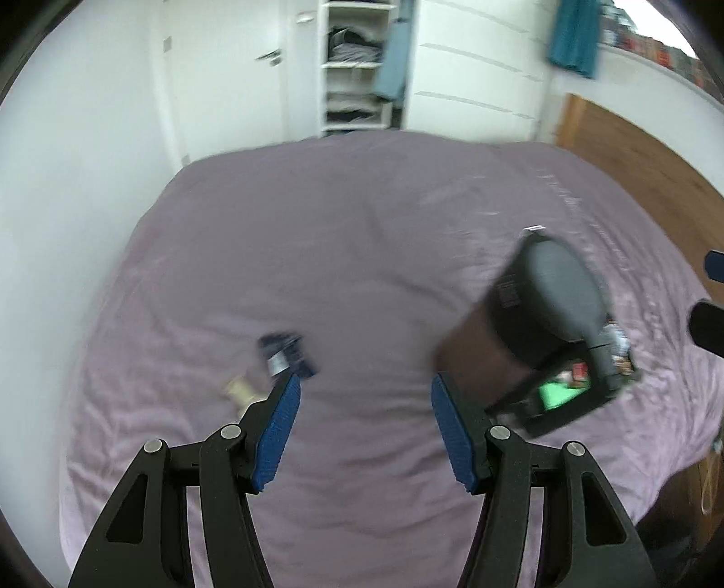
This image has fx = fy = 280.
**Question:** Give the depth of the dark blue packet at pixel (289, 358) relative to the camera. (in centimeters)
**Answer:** 35.8 centimeters

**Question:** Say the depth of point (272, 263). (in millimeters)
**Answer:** 491 millimeters

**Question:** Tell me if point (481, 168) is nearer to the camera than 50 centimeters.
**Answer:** No

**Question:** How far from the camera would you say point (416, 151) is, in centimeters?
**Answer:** 88.4 centimeters

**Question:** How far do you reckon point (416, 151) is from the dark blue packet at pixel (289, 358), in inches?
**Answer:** 33.1 inches

